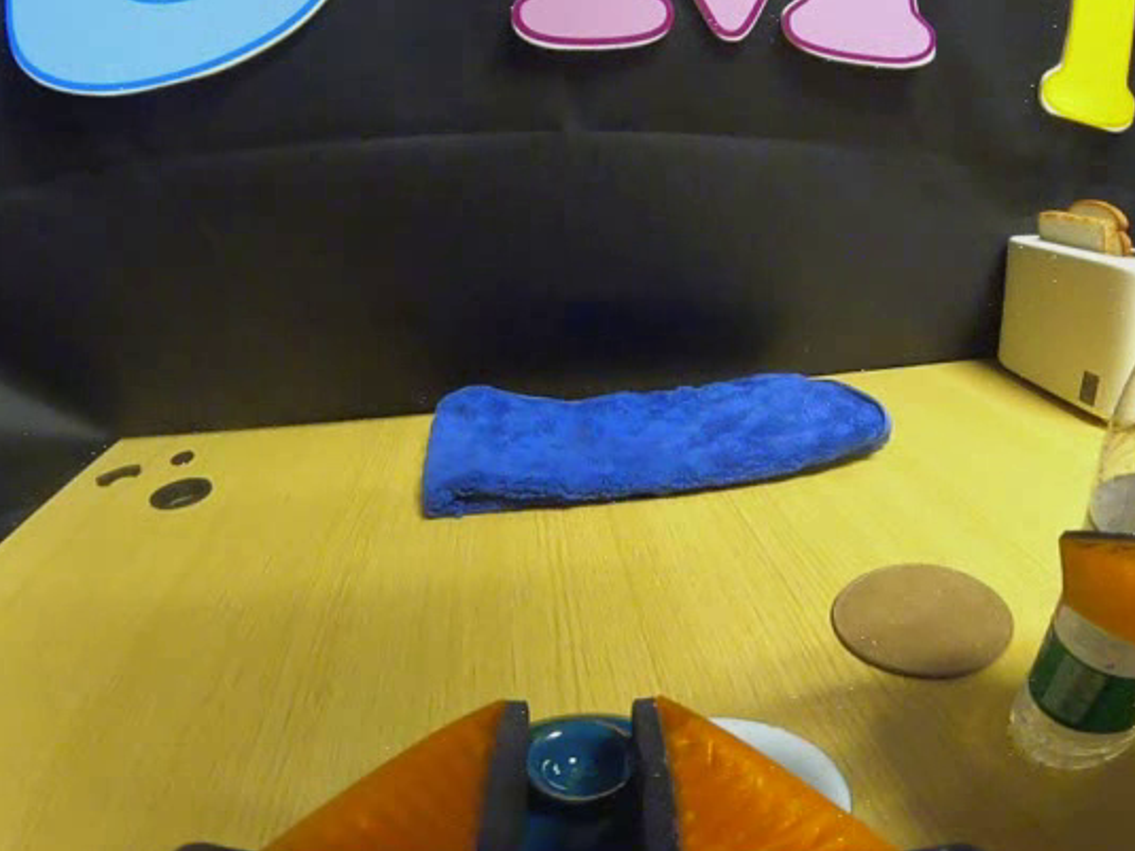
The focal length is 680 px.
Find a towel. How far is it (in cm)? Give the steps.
Location: (652, 442)
Opposite edges: (427, 454), (886, 418)
Size in pixels = √((886 − 427)² + (454 − 418)²) = 460 px
Real size ≈ 33.3 cm
Depth = focal length × real size / size in pixels = 680 × 33.3 / 460 = 49.2 cm
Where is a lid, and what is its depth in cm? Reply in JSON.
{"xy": [575, 771], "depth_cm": 11.5}
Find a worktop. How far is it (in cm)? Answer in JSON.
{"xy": [228, 641], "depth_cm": 31.1}
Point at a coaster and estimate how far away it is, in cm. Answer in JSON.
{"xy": [921, 618], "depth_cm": 28.6}
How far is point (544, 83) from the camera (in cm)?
43.3
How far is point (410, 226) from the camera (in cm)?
48.3
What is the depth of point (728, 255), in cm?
52.5
